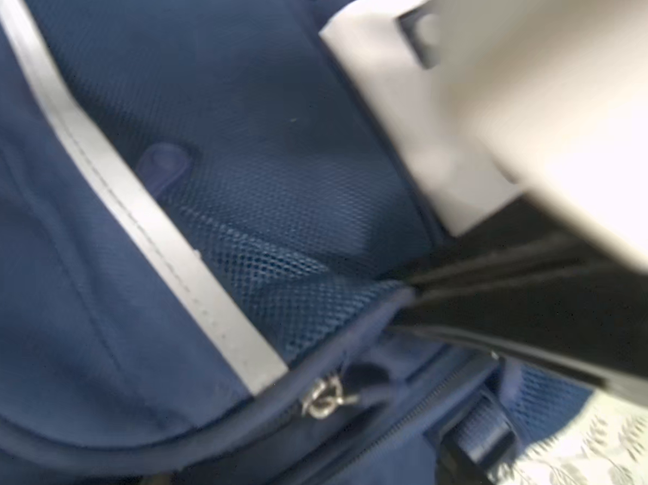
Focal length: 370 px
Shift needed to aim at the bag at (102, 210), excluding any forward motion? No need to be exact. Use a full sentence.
For a straight-on approach to the bag, shift the end effector 5 centimetres to the left and 6 centimetres up.
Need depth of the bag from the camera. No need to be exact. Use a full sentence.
Along the camera's viewing axis, the bag is 9 centimetres out.
